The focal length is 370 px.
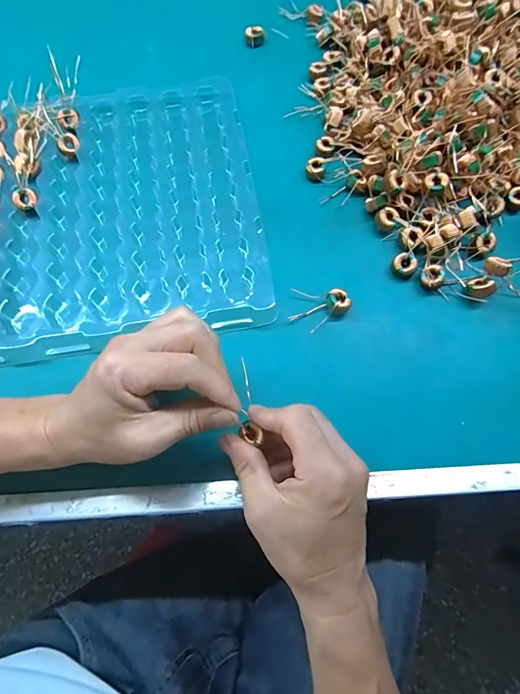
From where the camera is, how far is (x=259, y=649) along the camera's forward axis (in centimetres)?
35.7

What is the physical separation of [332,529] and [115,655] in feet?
0.838

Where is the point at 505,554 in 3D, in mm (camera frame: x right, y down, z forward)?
(570, 481, 869)

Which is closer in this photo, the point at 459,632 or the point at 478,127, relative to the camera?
the point at 478,127

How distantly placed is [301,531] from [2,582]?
3.309 ft

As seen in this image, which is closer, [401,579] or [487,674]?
[401,579]

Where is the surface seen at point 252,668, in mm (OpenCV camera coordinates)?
(-7, 300, 350)

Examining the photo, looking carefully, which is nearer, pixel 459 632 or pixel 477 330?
pixel 477 330

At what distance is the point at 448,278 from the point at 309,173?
0.172 meters

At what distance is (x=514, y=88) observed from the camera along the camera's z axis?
14.49 inches

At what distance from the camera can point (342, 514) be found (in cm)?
21.6

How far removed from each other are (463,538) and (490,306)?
2.720ft

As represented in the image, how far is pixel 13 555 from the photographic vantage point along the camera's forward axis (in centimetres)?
89.1

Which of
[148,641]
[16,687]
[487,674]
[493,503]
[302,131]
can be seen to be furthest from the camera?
[493,503]

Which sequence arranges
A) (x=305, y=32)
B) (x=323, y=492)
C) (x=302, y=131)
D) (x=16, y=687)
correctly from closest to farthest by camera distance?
(x=323, y=492)
(x=16, y=687)
(x=302, y=131)
(x=305, y=32)

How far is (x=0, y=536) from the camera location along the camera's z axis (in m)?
0.893

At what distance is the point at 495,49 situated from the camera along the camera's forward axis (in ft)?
1.230

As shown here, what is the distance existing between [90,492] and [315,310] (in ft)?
0.765

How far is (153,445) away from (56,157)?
1.056 ft

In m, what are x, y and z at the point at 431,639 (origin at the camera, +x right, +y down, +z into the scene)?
(0.379, 0.648, 0.830)

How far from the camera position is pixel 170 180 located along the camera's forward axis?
383 mm

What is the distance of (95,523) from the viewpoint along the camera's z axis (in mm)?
917

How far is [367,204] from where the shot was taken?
0.364m
